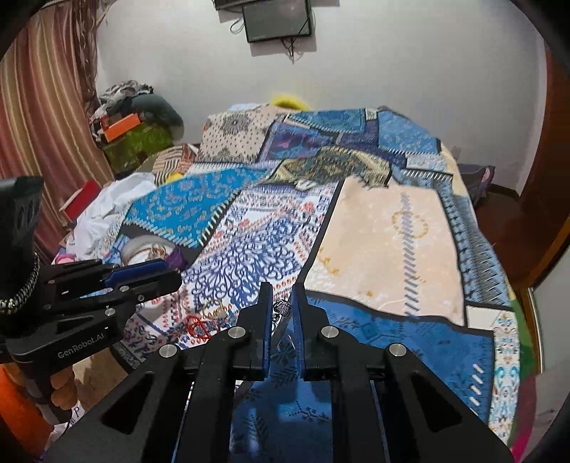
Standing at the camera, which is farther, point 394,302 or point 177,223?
point 177,223

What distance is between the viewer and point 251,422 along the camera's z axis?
92 mm

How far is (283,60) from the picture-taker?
3.481ft

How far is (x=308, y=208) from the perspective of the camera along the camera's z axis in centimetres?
25.4

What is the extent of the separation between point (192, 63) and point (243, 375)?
1784mm

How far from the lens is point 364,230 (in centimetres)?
24.2

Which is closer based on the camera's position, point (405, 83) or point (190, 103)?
point (405, 83)

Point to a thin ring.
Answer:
(214, 308)

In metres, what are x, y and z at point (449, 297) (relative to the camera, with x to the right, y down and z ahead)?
(0.165, 0.060, 0.157)

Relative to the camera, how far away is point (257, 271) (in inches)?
7.90

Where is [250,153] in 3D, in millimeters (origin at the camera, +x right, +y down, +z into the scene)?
(-77, -231, 584)

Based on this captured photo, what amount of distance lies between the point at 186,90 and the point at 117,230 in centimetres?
150.4

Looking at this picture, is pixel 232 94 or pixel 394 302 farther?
pixel 232 94

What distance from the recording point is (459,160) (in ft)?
3.81

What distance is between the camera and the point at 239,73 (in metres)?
1.18

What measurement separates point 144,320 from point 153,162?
1148 mm

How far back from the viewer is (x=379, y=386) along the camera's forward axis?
0.190ft

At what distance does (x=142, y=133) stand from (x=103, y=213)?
993mm
